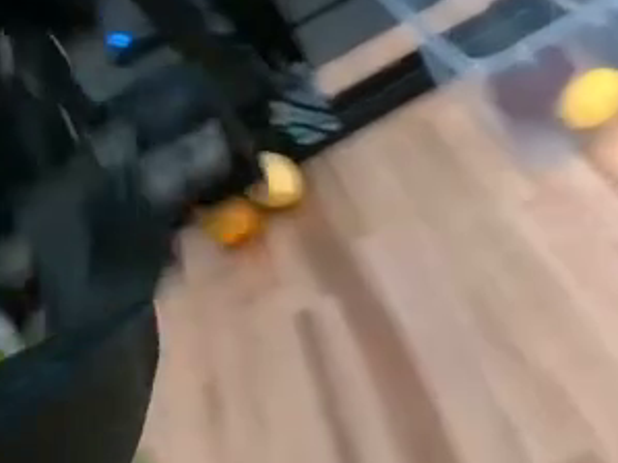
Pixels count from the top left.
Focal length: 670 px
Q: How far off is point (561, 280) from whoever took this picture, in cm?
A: Maybe 53.7 cm.
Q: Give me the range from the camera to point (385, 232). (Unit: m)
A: It's about 0.668 m away.
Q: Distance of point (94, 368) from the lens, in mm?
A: Somewhere near 87 mm.
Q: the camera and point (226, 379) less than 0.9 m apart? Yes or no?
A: Yes
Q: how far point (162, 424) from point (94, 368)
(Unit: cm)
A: Best guess: 57.6 cm.
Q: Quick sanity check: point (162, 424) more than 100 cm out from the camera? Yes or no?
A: No
